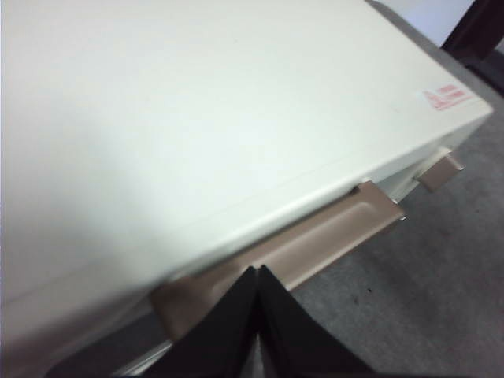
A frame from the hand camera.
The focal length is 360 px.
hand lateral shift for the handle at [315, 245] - 0.027 m right.
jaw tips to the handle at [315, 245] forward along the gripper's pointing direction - 0.046 m.
